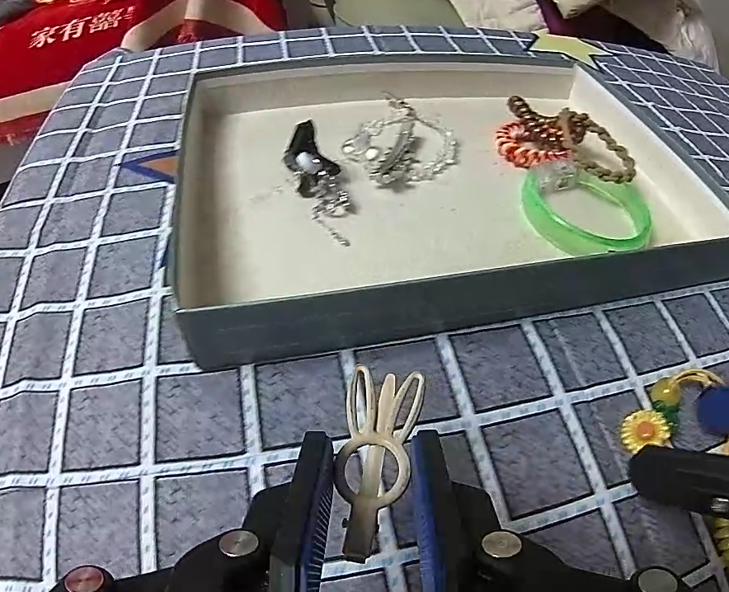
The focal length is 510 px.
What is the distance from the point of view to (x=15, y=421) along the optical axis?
0.168m

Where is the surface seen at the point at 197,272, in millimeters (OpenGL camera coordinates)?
(-72, 11, -213)

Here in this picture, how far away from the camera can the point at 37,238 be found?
238 mm

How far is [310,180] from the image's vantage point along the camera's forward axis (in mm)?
254

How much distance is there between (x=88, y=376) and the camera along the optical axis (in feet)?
0.611

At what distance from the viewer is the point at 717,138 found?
37.1 cm

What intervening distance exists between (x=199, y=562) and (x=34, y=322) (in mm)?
184

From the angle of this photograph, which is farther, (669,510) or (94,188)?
(94,188)

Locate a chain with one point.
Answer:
(331, 195)

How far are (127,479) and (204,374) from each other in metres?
0.052

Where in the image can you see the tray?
(450, 314)

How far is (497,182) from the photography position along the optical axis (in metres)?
0.278

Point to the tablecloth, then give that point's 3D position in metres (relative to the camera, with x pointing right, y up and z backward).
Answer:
(79, 413), at (-0.112, -0.045, -0.174)

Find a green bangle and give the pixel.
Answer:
(586, 219)

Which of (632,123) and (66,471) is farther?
(632,123)

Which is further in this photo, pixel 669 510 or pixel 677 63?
pixel 677 63

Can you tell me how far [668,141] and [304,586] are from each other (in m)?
0.332

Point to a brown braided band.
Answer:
(582, 141)

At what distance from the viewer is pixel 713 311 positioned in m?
0.225

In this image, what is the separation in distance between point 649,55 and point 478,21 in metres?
0.257

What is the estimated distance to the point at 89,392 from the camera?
18.1 centimetres

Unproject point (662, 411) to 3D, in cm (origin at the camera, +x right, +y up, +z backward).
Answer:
(12.3, -4.7, -18.1)

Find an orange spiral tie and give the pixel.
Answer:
[520,145]
